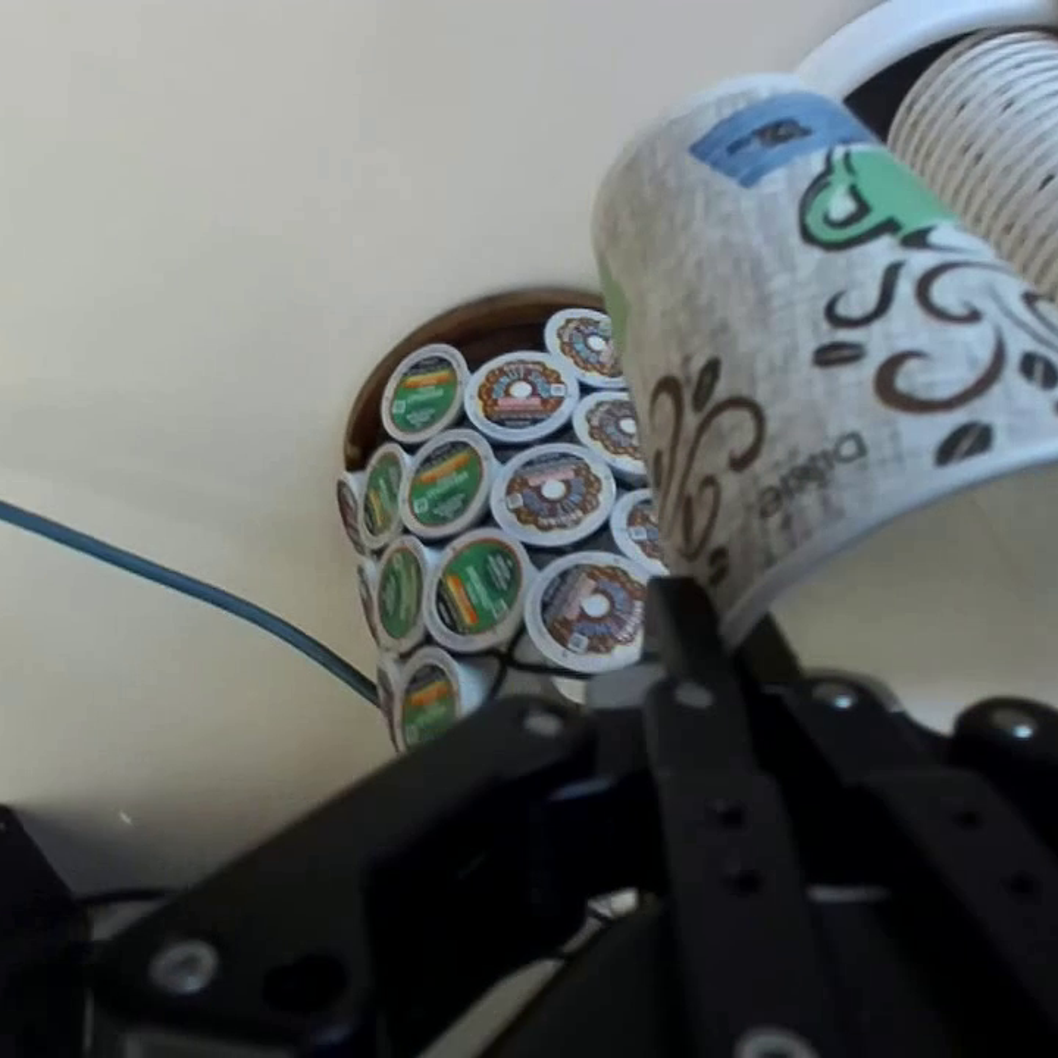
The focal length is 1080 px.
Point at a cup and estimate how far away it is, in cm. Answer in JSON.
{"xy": [927, 487], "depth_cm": 13.1}
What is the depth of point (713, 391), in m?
0.161
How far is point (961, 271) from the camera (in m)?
0.152
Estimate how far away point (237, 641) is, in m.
0.677
